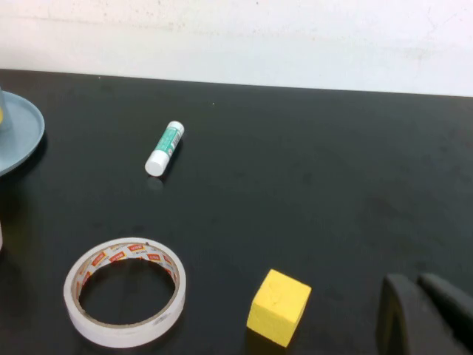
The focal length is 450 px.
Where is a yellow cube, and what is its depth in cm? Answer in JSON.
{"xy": [278, 306], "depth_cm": 32.6}
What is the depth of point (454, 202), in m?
0.504
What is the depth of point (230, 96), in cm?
63.0
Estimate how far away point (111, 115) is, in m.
0.566
